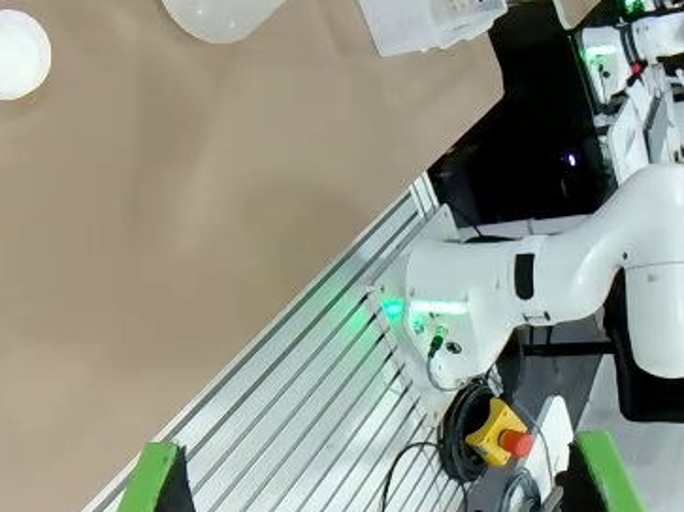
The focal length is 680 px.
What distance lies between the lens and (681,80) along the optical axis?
2585 mm

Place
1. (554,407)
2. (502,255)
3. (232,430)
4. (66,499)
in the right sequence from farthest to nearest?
(554,407), (502,255), (232,430), (66,499)

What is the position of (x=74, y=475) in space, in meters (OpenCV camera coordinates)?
(-0.159, 0.128, 0.369)

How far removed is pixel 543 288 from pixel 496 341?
0.120 metres

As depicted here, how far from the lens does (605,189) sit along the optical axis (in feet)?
8.827

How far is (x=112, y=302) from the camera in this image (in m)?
0.407

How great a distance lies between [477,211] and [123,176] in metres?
2.444

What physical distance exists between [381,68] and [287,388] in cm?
35.0

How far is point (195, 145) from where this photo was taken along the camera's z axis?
1.562 feet

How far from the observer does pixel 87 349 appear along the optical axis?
390mm

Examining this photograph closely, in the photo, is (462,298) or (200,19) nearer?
(200,19)

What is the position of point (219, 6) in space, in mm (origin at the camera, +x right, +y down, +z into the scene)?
(-87, -174, 451)

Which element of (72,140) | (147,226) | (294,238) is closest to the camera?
(72,140)

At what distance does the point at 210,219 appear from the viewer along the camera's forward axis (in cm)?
48.1

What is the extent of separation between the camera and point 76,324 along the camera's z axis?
38.5 cm

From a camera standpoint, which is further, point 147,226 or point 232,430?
point 232,430

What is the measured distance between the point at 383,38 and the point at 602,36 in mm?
1274

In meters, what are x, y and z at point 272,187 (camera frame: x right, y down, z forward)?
(-0.055, -0.054, 0.534)

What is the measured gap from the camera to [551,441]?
113.7cm

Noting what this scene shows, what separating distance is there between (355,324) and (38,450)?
50.9 centimetres

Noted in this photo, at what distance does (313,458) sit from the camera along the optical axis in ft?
2.435

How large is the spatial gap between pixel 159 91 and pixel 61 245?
134 millimetres

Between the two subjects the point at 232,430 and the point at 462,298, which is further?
the point at 462,298
